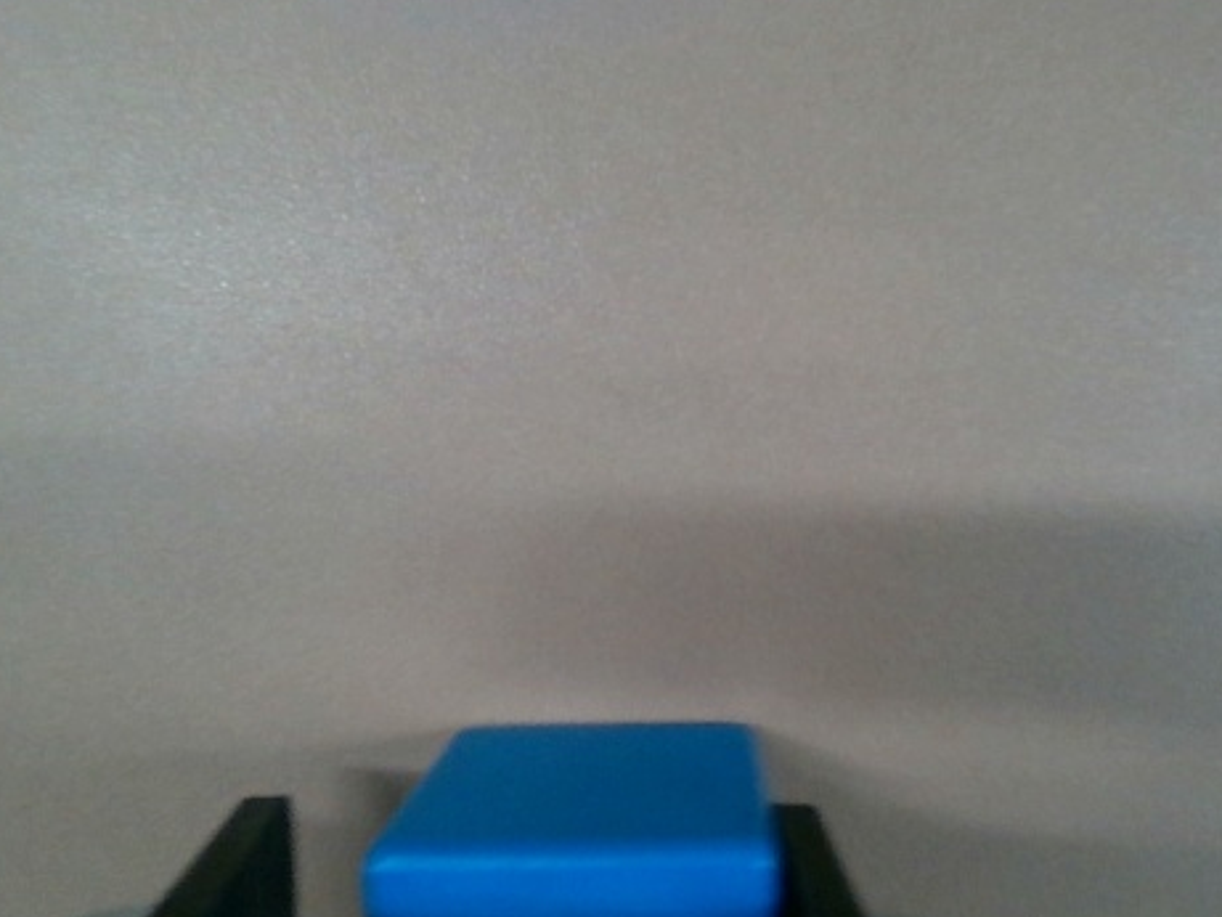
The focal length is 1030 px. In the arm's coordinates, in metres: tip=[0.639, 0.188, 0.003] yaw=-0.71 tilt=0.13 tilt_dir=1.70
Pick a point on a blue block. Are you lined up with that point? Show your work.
Blue block: pixel (576, 910)
Spot straight below the gripper: (538, 846)
Offset right in the picture ~ 0.010 m
Offset up in the picture ~ 0.008 m (as if seen from straight overhead; perspective puts the point's pixel below the landing spot)
Picture right, in the arm's axes = (cos(yaw), sin(yaw)) = (cos(-0.71), sin(-0.71)) = (0.758, -0.652)
Picture up, in the arm's axes = (-sin(yaw), cos(yaw)) = (0.652, 0.758)
Move = offset right * picture right + offset up * picture up = 0.010 * (0.758, -0.652) + 0.008 * (0.652, 0.758) = (0.013, 0.000) m
Target = tip + move = (0.639, 0.188) + (0.013, 0.000) = (0.652, 0.188) m
Length of the move = sqrt(0.013**2 + 0.000**2) = 0.013 m
Lined up (within 0.02 m)? 0.013 < 0.02, so yes
